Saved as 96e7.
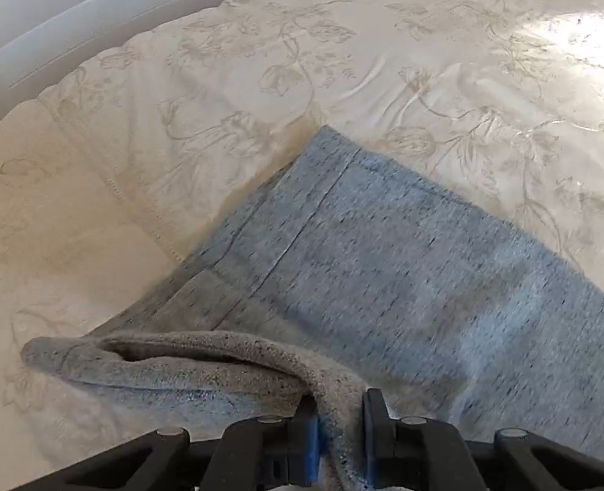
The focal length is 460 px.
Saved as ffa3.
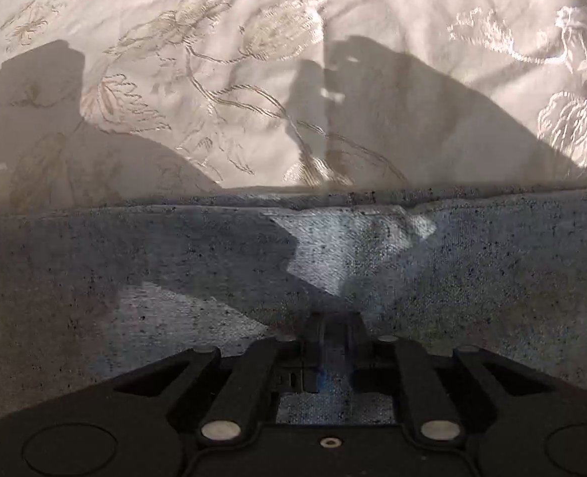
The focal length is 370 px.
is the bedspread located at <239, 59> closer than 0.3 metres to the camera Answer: yes
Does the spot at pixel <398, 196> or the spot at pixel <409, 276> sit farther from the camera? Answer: I'd go with the spot at pixel <398, 196>.
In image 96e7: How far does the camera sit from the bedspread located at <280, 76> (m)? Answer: It's about 0.473 metres away.
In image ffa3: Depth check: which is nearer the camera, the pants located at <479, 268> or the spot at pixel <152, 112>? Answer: It's the pants located at <479, 268>.
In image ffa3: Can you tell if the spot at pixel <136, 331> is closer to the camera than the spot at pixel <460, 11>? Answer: yes
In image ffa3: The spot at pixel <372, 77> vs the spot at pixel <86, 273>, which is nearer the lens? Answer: That's the spot at pixel <86, 273>.
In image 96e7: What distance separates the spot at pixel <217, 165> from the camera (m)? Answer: Close to 0.400 metres.
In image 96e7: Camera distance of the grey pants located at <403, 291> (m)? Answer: It's roughly 0.332 metres from the lens.
